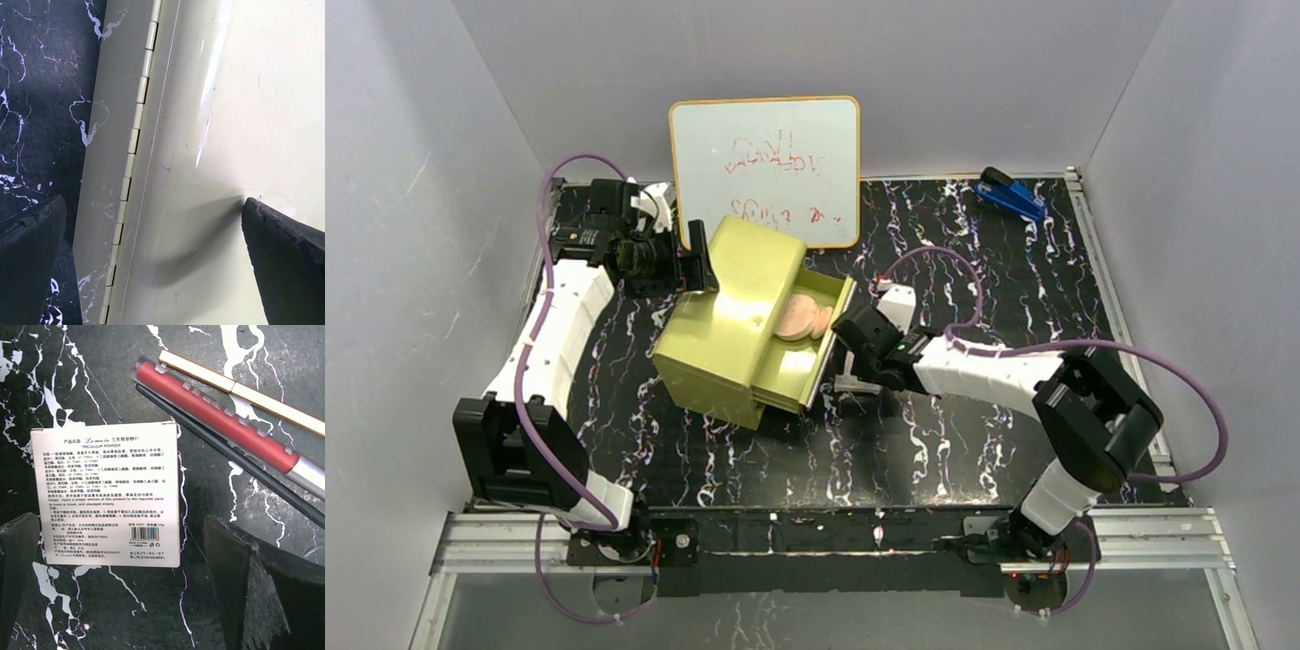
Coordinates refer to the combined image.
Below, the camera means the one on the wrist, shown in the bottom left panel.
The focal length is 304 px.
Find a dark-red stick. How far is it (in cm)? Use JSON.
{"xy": [230, 430], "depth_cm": 15.1}
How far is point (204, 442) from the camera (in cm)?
16.5
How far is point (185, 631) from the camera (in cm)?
19.2
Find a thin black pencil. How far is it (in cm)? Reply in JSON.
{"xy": [267, 479], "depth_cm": 16.0}
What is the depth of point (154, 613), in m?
0.193
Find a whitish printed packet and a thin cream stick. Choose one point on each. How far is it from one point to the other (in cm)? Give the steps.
Whitish printed packet: pixel (108, 492), depth ~ 17.8 cm
Thin cream stick: pixel (300, 419), depth ~ 14.9 cm
Difference in the image plane ~ 10.4 cm
Depth difference = 17.8 - 14.9 = 2.9 cm
Distance = sqrt(difference in the image plane**2 + depth difference**2) = sqrt(10.4**2 + 2.9**2) = 10.8 cm
